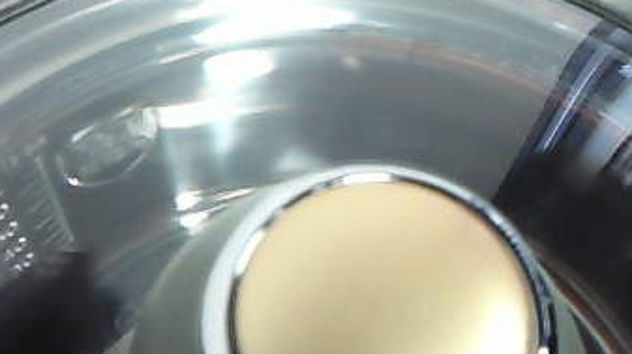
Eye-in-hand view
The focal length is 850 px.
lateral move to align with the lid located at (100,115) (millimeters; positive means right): -62
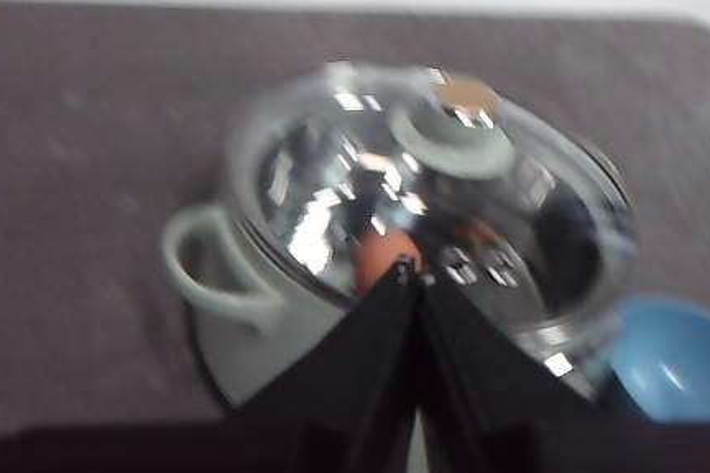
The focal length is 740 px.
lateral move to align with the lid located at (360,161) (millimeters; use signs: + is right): -36
